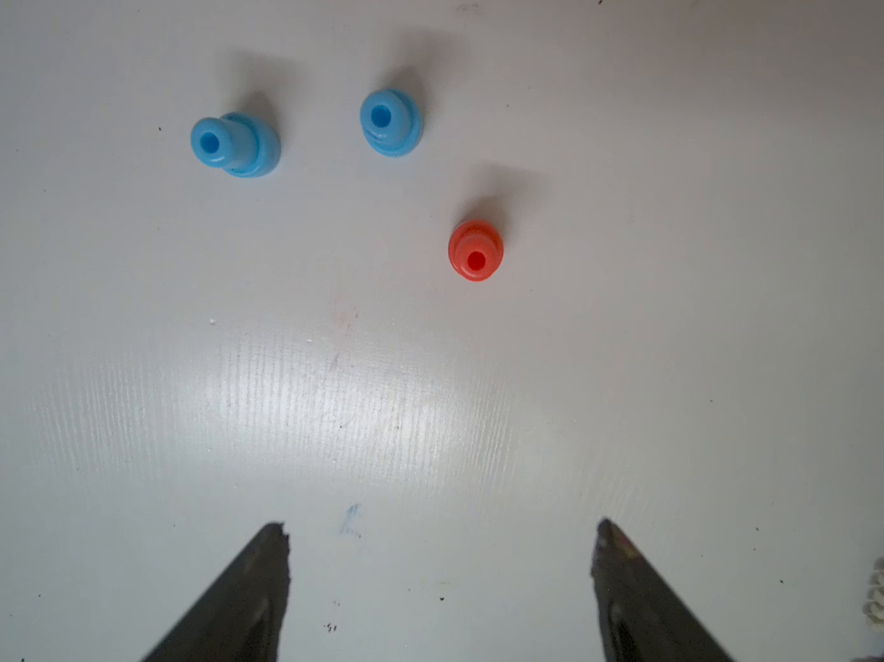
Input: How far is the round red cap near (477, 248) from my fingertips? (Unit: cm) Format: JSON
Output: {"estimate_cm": 11.7}
